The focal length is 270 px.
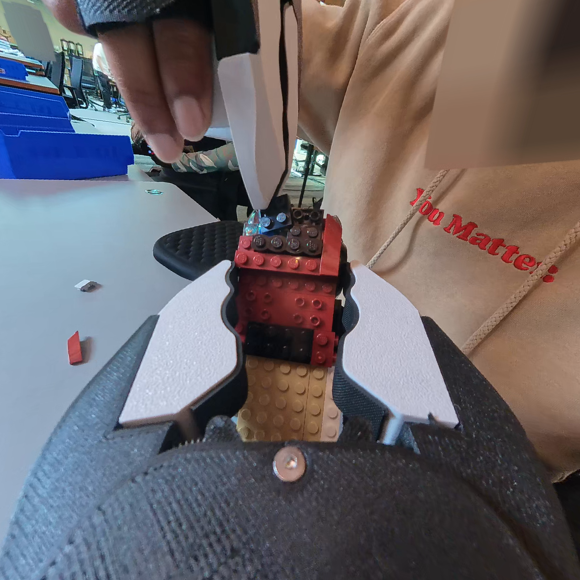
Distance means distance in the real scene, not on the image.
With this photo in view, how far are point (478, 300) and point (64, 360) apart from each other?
0.335 m

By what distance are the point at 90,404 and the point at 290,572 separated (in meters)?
0.055

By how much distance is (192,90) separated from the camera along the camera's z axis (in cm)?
9.6

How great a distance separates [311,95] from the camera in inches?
11.91

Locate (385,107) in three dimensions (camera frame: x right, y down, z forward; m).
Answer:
(0.095, -0.181, 0.258)

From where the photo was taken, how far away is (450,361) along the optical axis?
0.249 ft

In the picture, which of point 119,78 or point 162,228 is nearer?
point 119,78

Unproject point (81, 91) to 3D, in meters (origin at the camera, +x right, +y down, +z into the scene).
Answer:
(-2.725, -2.612, 3.435)

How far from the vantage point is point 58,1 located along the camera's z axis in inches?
3.45

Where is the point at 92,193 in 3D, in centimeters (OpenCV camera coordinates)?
(-37.0, -18.1, 49.9)

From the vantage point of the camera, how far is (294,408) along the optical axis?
0.408 ft

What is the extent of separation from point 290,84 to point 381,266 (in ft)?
0.636

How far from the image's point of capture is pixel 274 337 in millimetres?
126

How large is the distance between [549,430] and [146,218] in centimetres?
55.2

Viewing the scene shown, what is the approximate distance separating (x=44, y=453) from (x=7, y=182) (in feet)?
2.114

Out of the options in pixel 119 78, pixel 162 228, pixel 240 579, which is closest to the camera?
pixel 240 579

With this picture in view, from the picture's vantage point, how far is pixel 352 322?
9.6 cm

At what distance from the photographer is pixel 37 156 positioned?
0.541 m

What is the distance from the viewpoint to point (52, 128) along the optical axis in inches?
28.45

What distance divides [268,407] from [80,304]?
244 millimetres

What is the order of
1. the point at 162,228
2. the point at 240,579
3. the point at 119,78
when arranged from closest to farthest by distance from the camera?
the point at 240,579 → the point at 119,78 → the point at 162,228

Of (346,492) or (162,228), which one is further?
(162,228)
